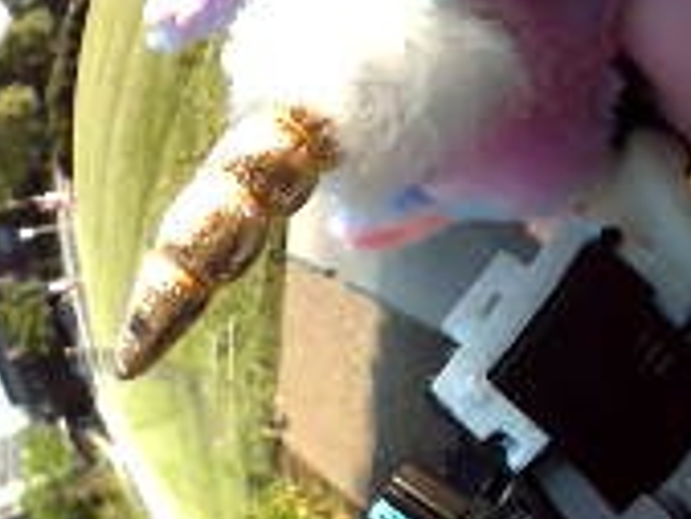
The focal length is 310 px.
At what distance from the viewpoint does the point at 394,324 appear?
1186 mm

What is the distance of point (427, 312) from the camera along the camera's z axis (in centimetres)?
50.3

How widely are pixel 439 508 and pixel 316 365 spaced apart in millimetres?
1266

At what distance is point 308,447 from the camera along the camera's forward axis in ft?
5.63

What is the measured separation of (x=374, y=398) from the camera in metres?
1.31

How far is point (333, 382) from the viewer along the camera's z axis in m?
1.47

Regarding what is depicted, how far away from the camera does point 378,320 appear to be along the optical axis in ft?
4.05

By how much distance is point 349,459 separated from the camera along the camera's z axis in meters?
1.49

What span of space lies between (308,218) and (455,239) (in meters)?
0.31

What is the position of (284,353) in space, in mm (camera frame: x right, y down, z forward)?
(-357, 540, 1717)

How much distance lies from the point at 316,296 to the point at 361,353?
13.73 inches

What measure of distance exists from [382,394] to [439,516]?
0.99m

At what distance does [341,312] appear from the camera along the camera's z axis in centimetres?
137.2

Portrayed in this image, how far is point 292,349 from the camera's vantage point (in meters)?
1.65

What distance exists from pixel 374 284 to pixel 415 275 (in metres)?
0.09

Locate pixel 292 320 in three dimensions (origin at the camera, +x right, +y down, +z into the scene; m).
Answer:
(-0.284, 0.323, 1.614)

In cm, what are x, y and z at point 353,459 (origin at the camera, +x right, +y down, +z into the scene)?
(5.0, 107.9, 145.9)

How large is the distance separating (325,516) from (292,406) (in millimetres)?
809
